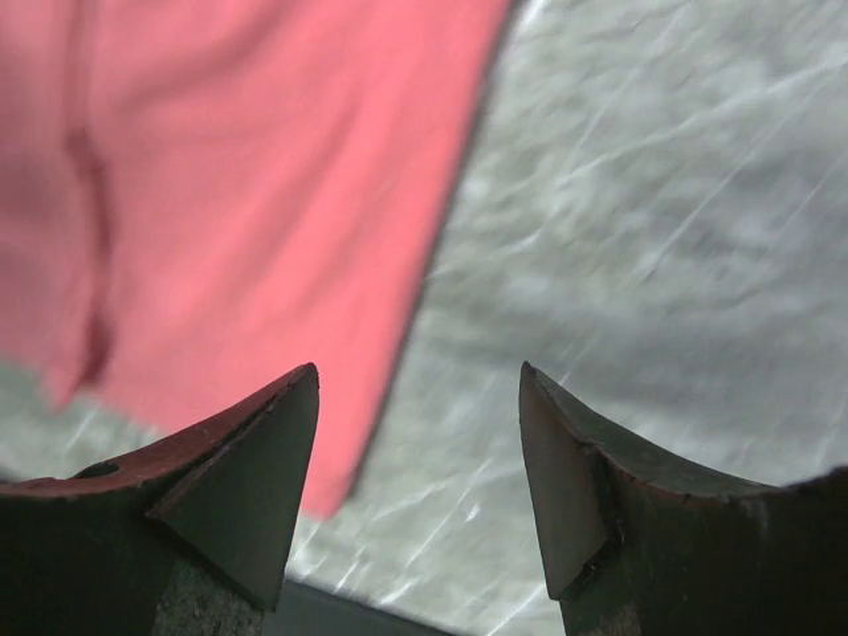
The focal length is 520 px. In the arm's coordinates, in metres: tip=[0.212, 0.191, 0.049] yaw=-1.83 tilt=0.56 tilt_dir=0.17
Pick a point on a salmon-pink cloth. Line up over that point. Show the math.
Salmon-pink cloth: pixel (228, 171)
Going straight down, the gripper lands at: (452, 322)
Offset right in the image ≈ -0.083 m
Offset up in the image ≈ 0.052 m
Image right, in the arm's axes = (cos(yaw), sin(yaw)) = (cos(-1.83), sin(-1.83)) = (-0.256, -0.967)
Image up, in the arm's axes = (-sin(yaw), cos(yaw)) = (0.967, -0.256)
Move = offset right × image right + offset up × image up = -0.083 × (-0.256, -0.967) + 0.052 × (0.967, -0.256) = (0.072, 0.067) m
Target = tip + move = (0.212, 0.191) + (0.072, 0.067) = (0.284, 0.258) m
Distance to move = √(0.072² + 0.067²) = 0.098 m
Lined up before moving (within 0.02 m)? 0.098 ≥ 0.02, so no
